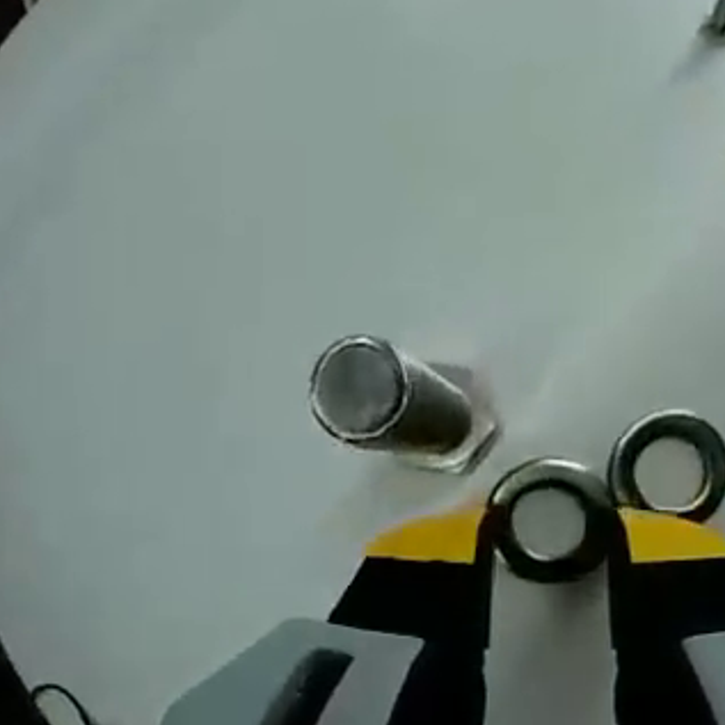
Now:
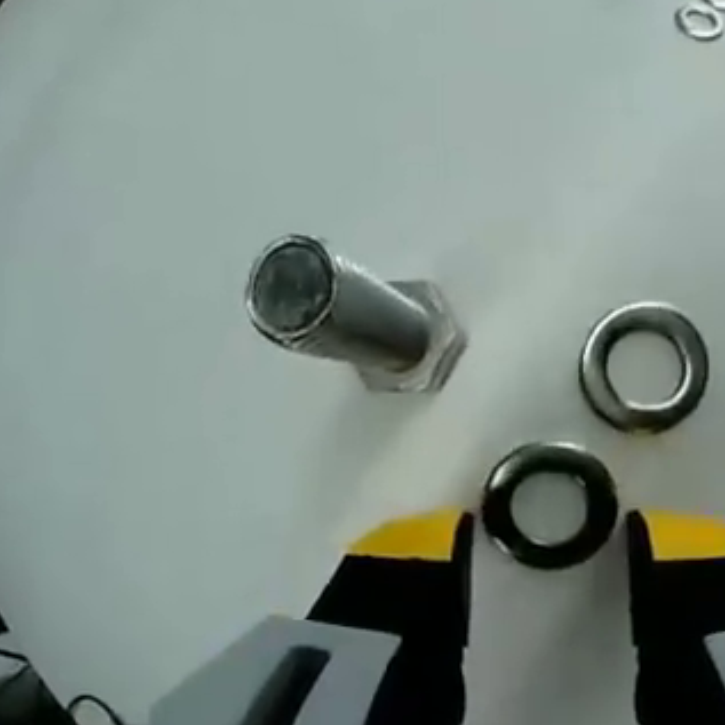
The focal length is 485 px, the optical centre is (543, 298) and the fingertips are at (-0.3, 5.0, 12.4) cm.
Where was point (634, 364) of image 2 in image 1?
[661, 468]
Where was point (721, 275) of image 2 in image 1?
out of view
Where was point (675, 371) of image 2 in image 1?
[699, 477]
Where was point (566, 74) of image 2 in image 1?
[622, 169]
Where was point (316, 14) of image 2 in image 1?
[377, 63]
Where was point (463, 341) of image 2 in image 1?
[500, 430]
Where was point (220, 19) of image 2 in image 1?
[278, 46]
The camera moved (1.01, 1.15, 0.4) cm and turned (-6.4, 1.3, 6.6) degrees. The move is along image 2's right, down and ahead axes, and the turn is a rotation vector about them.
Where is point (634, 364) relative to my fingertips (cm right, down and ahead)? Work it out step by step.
Same point in image 1: (661, 468)
Lens distortion: too large to triangulate
Depth by eye ≈ 13.1 cm
Right of the camera = (x - centre x) × depth / focal length = (634 - 543) × 13.1 / 485 = 2.5 cm
Down from the camera = (y - centre y) × depth / focal length = (364 - 298) × 13.1 / 485 = 1.8 cm
From the fingertips = (right, down, depth) - fingertips = (2.5, 1.8, 13.1) - (-0.3, 5.0, 12.4) = (2.8, -3.2, 0.7) cm
Would closing now pinch that exact spot? no
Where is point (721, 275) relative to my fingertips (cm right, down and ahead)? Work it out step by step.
Same point in image 1: out of view, so can't triangulate
Depth by eye ≈ 13.6 cm
Right of the camera ≈ 5.3 cm
Down from the camera ≈ -0.7 cm
From the fingertips = (right, down, depth) - fingertips = (5.3, -0.7, 13.6) - (-0.3, 5.0, 12.4) = (5.6, -5.7, 1.2) cm
Would closing now pinch that exact spot? no
